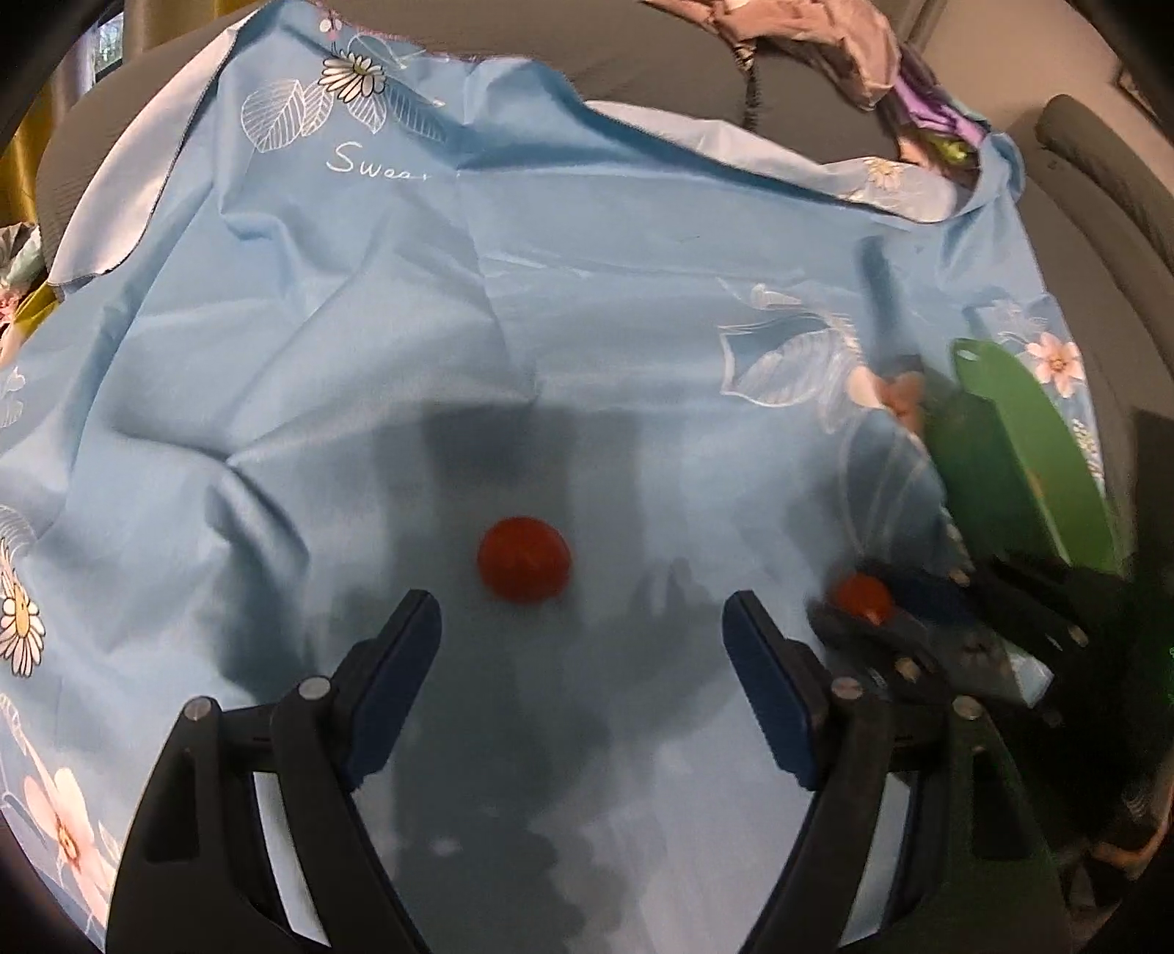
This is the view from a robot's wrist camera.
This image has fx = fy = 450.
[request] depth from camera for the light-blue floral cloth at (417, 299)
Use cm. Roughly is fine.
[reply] Approximately 16 cm.
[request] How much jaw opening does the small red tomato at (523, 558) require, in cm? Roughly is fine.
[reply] Approximately 3 cm.
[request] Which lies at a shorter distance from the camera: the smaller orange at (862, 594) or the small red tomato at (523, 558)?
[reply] The small red tomato.
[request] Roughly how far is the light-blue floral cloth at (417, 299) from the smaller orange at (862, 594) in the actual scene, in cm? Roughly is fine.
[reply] Approximately 22 cm.
